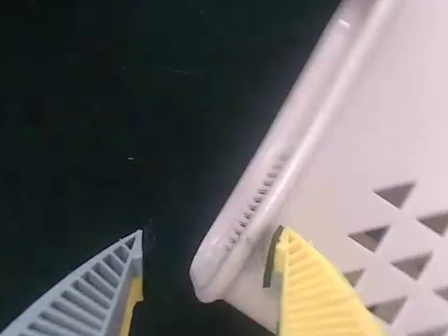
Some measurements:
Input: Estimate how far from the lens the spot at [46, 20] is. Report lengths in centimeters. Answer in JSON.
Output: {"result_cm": 16.9}
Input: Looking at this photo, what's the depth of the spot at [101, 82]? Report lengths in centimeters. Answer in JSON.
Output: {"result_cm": 17.3}
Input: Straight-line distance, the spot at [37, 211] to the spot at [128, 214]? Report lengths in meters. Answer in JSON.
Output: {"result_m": 0.037}
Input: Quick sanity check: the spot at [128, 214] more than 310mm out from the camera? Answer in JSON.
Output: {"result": false}
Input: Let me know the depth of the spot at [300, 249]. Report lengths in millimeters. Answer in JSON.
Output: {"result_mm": 125}
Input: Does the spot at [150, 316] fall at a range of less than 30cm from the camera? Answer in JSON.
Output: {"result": true}
